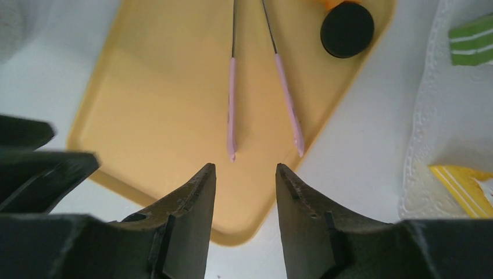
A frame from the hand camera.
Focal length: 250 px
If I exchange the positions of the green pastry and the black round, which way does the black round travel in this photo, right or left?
right
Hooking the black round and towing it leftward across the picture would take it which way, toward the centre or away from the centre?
toward the centre
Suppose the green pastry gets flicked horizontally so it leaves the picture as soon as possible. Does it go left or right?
right
